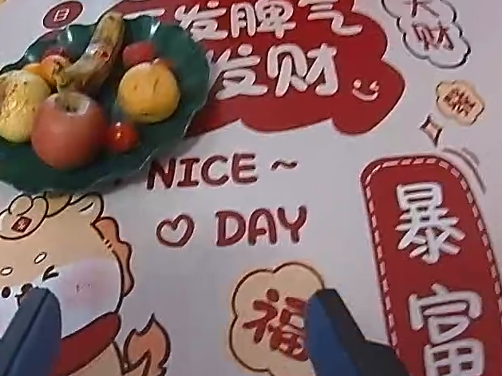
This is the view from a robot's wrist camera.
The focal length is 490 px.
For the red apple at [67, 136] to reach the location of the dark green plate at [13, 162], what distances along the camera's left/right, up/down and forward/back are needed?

Left 6.3 centimetres, down 2.0 centimetres, forward 4.5 centimetres

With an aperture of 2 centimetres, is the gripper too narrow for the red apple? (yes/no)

Yes

